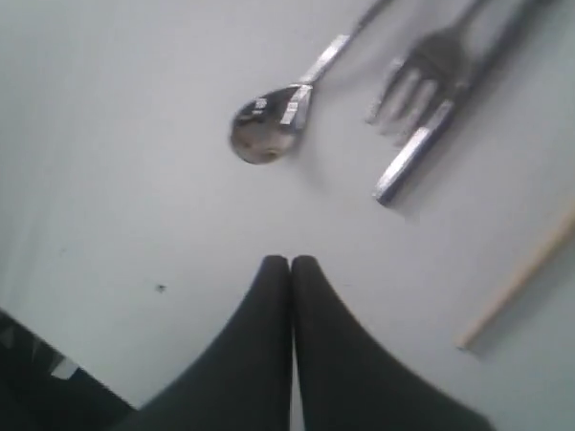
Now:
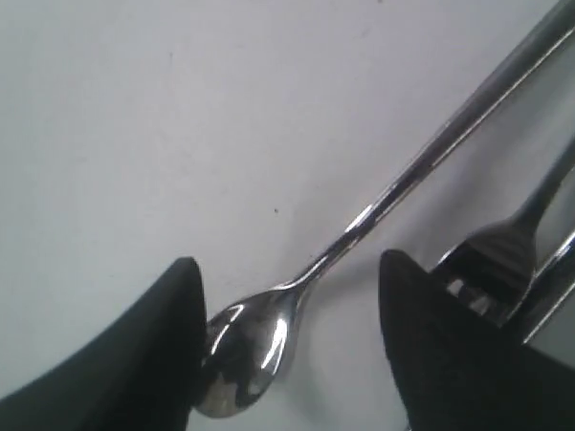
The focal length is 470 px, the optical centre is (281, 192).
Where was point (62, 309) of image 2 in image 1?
[156, 125]
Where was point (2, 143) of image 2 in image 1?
[132, 7]
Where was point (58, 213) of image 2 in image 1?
[164, 58]
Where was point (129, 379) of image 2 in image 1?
on the gripper
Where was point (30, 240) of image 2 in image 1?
[140, 76]
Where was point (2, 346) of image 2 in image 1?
[106, 151]
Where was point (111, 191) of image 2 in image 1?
[204, 44]
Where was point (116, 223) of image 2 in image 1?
[204, 66]
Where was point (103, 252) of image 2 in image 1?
[192, 87]
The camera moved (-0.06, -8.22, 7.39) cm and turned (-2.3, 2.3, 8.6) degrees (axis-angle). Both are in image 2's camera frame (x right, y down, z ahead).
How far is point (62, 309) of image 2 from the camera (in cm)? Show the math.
Match in image 1: (156, 125)
Lens distortion: small
With the camera's turn undone = (156, 125) rotated by (2.3, -2.3, -8.6) degrees = (125, 126)
Parallax in y = 126 − 309 = -183 px
Pixels from centre = 126 − 192 = -66 px
Depth = (focal length × move down − pixels from centre × move ahead) ÷ parallax = (470 × (-8.22) − (-66) × 7.39) ÷ (-183) = (-3863.4 − (-487.74)) ÷ (-183) = -3375.66 ÷ (-183) = 18.4 cm
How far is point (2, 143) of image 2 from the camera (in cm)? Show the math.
Match in image 1: (132, 7)
Lens distortion: small
With the camera's turn undone = (132, 7) rotated by (2.3, -2.3, -8.6) degrees = (80, 9)
Parallax in y = 9 − 143 = -134 px
Pixels from centre = 9 − 192 = -183 px
Depth = (focal length × move down − pixels from centre × move ahead) ÷ parallax = (470 × (-8.22) − (-183) × 7.39) ÷ (-134) = (-3863.4 − (-1352.37)) ÷ (-134) = -2511.03 ÷ (-134) = 18.7 cm
